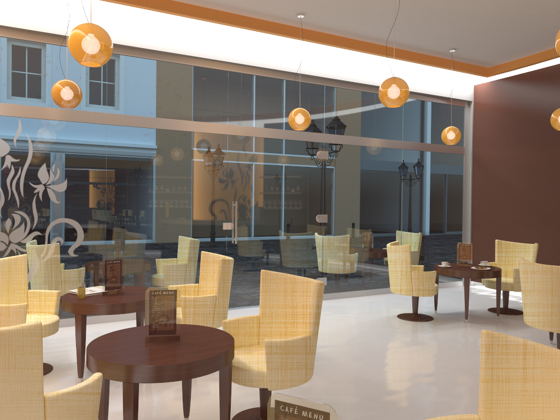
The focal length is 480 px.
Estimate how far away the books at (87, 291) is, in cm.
455.0
